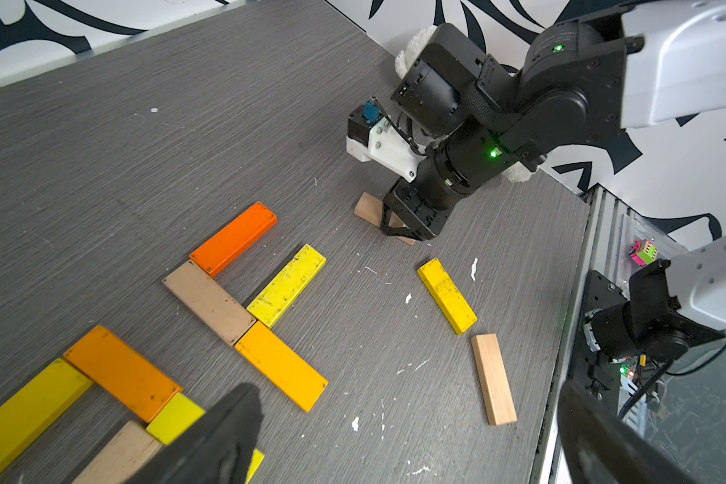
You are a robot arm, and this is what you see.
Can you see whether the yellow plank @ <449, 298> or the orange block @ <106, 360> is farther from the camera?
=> The yellow plank.
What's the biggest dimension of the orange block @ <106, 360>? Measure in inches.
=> 3.5 inches.
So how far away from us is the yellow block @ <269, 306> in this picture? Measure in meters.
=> 0.316 meters.
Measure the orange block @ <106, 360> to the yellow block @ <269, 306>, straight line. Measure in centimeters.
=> 12.8 centimeters.
